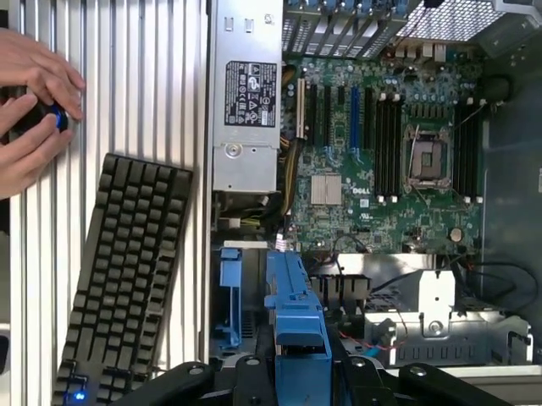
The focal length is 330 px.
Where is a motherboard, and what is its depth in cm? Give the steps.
Location: (390, 177)
Endpoints: (381, 60), (381, 252)
Size in pixels = 252 - 60 = 192 px
Actual size ≈ 28.9 cm
Depth = focal length * actual size / size in pixels = 330 * 28.9 / 192 = 49.7 cm
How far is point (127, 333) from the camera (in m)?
0.458
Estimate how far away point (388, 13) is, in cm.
38.3
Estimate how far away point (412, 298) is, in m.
0.437
